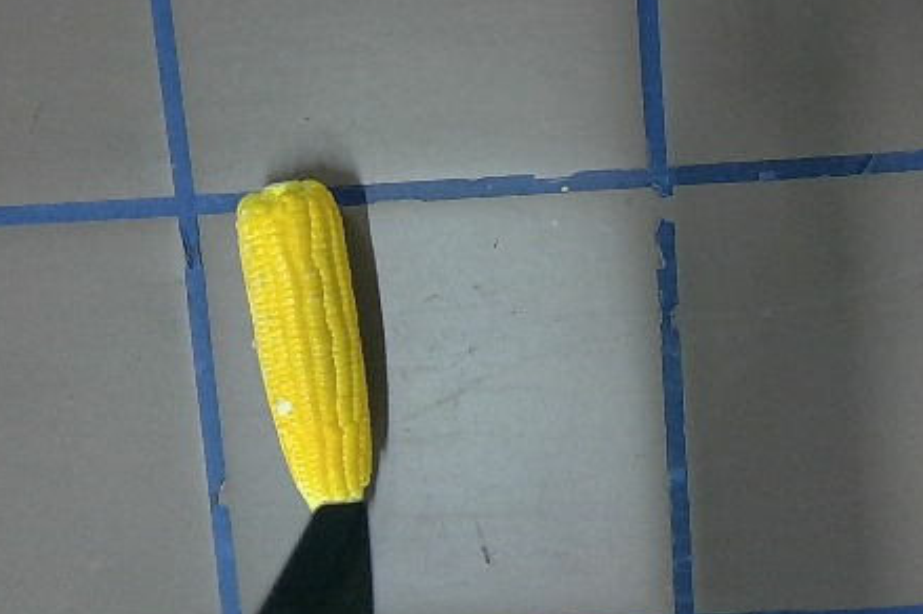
The along-axis distance from the fingertips to the corn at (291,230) works out to 29.8 centimeters.
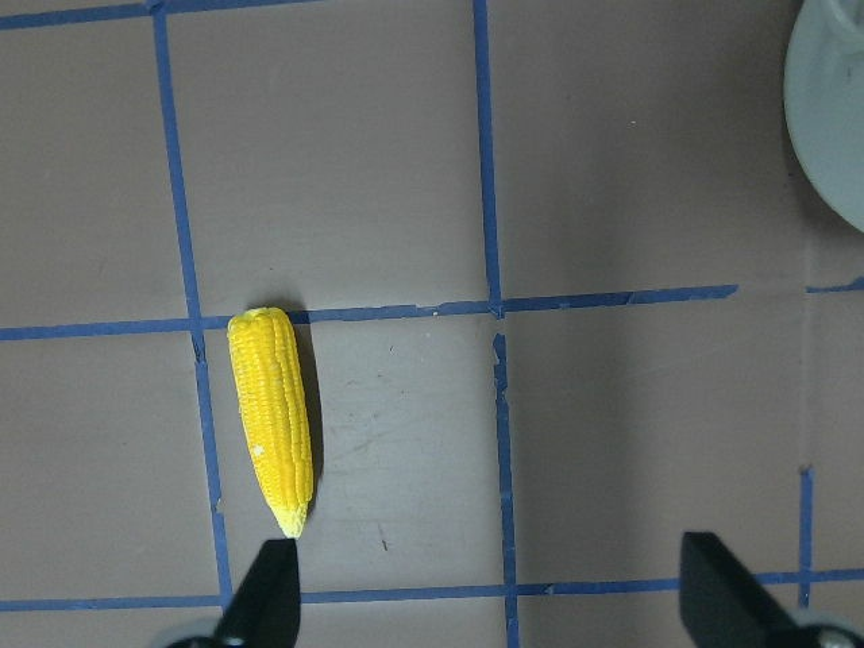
The along-axis distance from the fingertips to the corn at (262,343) works out to 30.7 centimeters.
